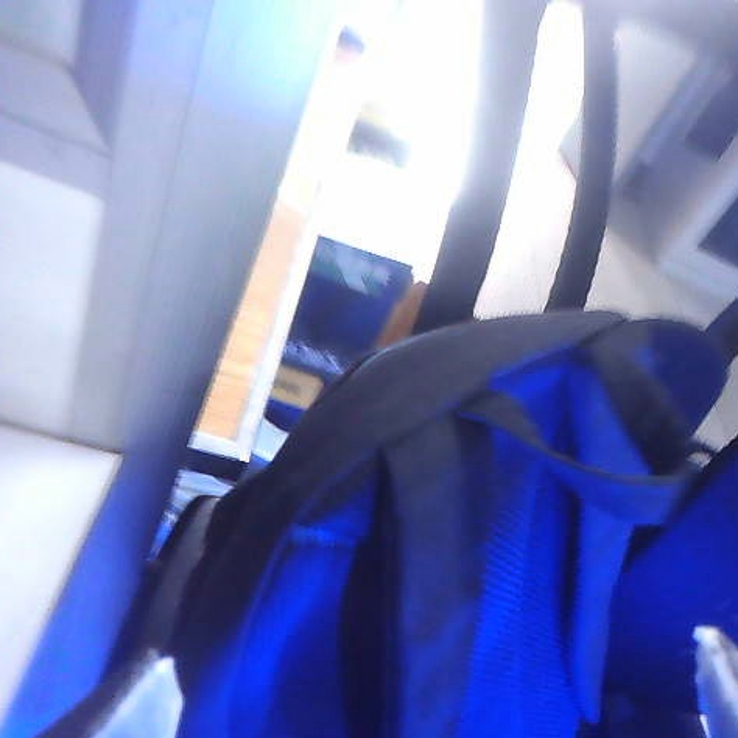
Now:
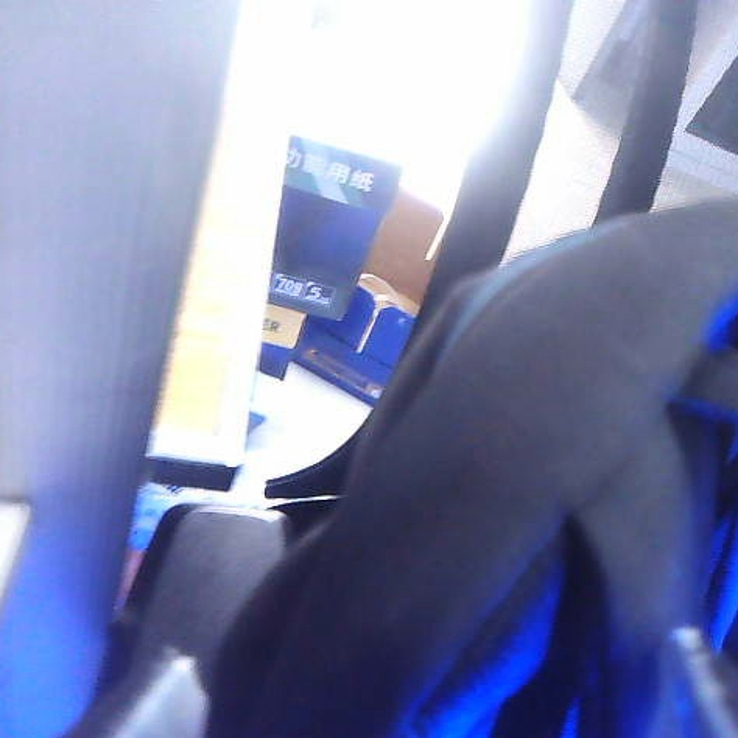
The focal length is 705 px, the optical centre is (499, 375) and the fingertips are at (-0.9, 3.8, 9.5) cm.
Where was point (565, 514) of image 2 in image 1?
[376, 448]
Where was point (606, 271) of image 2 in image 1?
[433, 348]
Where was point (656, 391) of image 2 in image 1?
[440, 405]
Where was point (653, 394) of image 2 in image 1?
[438, 406]
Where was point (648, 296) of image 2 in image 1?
[450, 361]
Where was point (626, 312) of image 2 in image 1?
[434, 367]
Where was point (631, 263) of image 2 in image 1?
[449, 345]
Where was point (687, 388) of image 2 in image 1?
[463, 406]
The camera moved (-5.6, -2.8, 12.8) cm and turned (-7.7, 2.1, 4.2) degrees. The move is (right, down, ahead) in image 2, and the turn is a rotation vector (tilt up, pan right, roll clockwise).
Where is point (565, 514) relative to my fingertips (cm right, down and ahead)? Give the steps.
Same point in image 1: (376, 448)
Lens distortion: small
With the camera's turn undone = (376, 448) rotated by (7.7, -2.1, -4.2) degrees = (352, 363)
Shift in x = 352 - 565 = -213 px
Pixels from centre = 352 - 499 = -147 px
Depth = (focal length · move right - pixels from centre · move ahead) / shift = (705 · (-5.6) - (-147) · 12.8) / (-213) = (-3948 - (-1881.6)) / (-213) = -2066.4 / (-213) = 9.7 cm
Right of the camera = (x - centre x) · depth / focal length = (565 - 499) · 9.7 / 705 = 0.9 cm
Down from the camera = (y - centre y) · depth / focal length = (514 - 375) · 9.7 / 705 = 1.9 cm
From the fingertips = (right, down, depth) - fingertips = (0.9, 1.9, 9.7) - (-0.9, 3.8, 9.5) = (1.8, -1.9, 0.2) cm
If I closed now, would that point be between the fingertips? maybe
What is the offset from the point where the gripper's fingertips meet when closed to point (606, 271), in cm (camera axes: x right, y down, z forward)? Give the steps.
Same point in image 1: (433, 348)
Lens distortion: small
With the camera's turn undone = (433, 348) rotated by (7.7, -2.1, -4.2) degrees = (400, 258)
Shift in x = 400 - 606 = -206 px
Pixels from centre = 400 - 499 = -99 px
Depth = (focal length · move right - pixels from centre · move ahead) / shift = (705 · (-5.6) - (-99) · 12.8) / (-206) = (-3948 - (-1267.2)) / (-206) = -2680.8 / (-206) = 13.0 cm
Right of the camera = (x - centre x) · depth / focal length = (606 - 499) · 13.0 / 705 = 2.0 cm
Down from the camera = (y - centre y) · depth / focal length = (271 - 375) · 13.0 / 705 = -1.9 cm
From the fingertips = (right, down, depth) - fingertips = (2.0, -1.9, 13.0) - (-0.9, 3.8, 9.5) = (2.9, -5.7, 3.5) cm
If I closed now, would that point be between the fingertips? no
